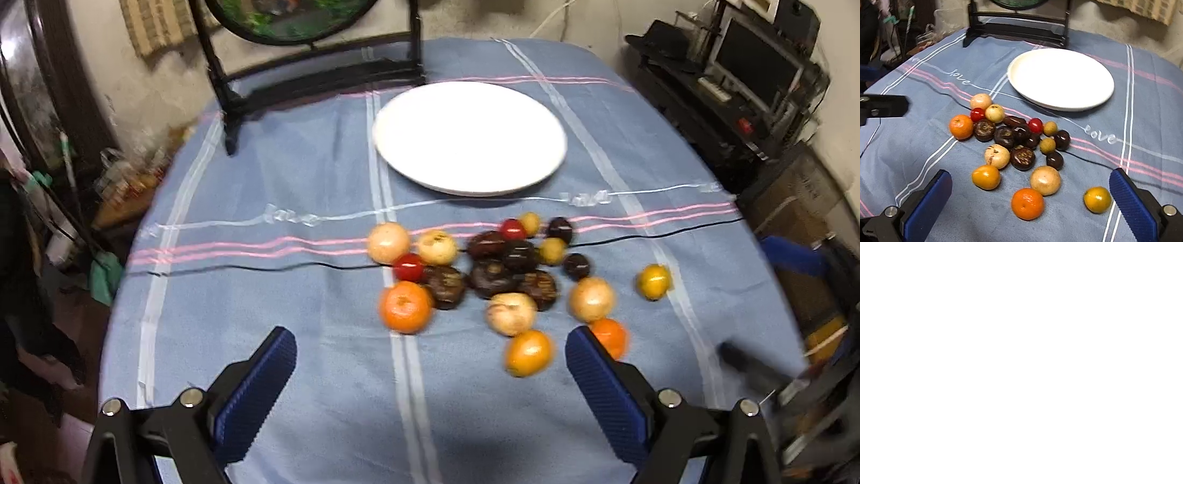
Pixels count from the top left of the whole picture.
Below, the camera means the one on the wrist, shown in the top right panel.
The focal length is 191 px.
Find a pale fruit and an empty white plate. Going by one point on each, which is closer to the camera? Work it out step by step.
Pale fruit: at (1045, 179), depth ~ 26.1 cm
Empty white plate: at (1061, 78), depth ~ 47.7 cm
Compare the depths: 26.1 < 47.7
Closer to the camera: pale fruit
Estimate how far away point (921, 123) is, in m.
0.357
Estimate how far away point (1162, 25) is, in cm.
84.9
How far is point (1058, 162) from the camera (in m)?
0.292
